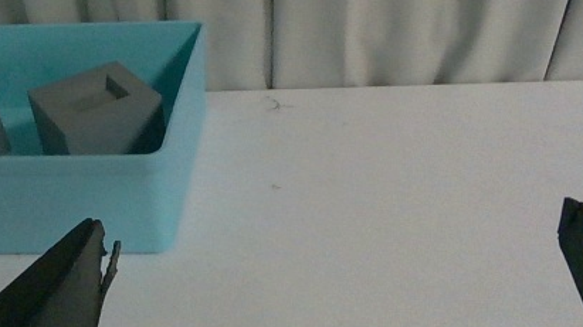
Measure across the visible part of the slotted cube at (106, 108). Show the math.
Real span ~ 11.6 cm
Edges: (31, 108), (162, 108)
Span in the image = 162 - 31 = 131 px
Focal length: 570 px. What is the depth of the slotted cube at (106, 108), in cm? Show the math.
Distance from the camera = focal length * real span / span in the image = 570 * 11.6 / 131 = 50.5 cm
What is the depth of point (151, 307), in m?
0.41
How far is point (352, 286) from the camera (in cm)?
42.4
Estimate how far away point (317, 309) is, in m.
0.41
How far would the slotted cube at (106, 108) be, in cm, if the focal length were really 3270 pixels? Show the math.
Distance from the camera = focal length * real span / span in the image = 3270 * 11.6 / 131 = 289.6 cm
